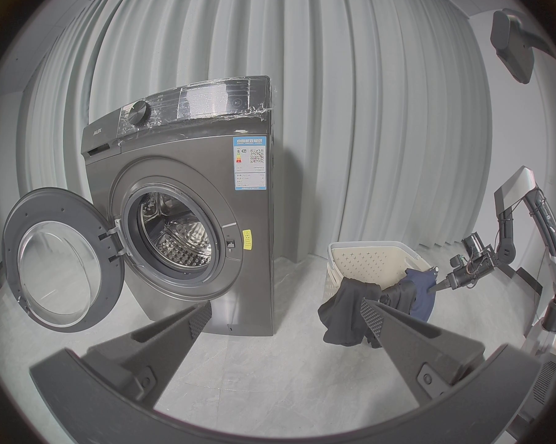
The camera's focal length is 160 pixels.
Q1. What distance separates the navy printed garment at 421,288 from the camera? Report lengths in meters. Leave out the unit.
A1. 0.374

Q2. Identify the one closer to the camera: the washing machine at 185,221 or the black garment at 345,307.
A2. black garment

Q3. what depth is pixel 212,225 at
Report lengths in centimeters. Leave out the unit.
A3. 37.5

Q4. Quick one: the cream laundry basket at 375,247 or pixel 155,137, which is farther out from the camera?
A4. cream laundry basket at 375,247

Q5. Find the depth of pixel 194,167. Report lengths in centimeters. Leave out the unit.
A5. 31.4

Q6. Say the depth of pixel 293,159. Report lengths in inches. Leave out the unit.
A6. 32.5

